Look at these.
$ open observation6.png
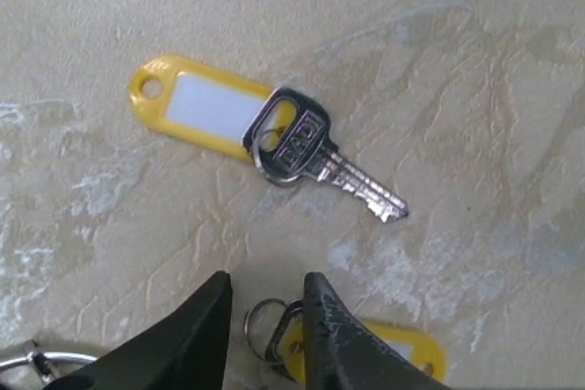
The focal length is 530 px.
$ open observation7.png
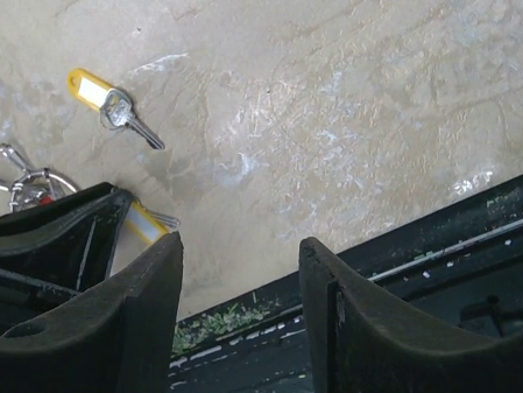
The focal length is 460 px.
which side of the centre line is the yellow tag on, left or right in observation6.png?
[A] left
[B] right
B
